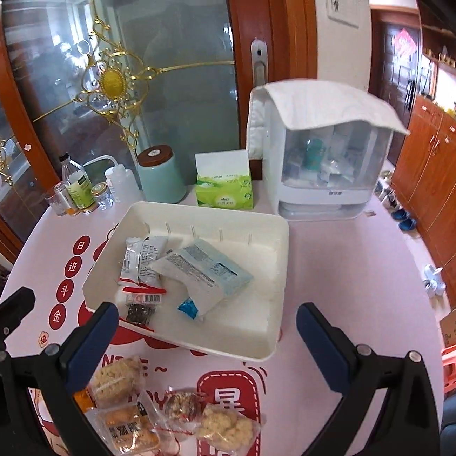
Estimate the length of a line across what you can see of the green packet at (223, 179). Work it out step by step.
Actual span ≈ 12.5 cm
Endpoints: (197, 179), (251, 179)
Span in the image = 251 − 197 = 54 px
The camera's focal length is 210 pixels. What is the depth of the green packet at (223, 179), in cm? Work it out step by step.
Depth = focal length × actual span ÷ span in the image = 210 × 12.5 ÷ 54 = 48.6 cm
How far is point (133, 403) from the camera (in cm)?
23.3
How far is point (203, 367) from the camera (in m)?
0.297
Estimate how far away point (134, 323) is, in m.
0.342
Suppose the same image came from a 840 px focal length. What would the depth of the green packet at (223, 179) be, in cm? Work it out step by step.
Depth = focal length × actual span ÷ span in the image = 840 × 12.5 ÷ 54 = 194.4 cm
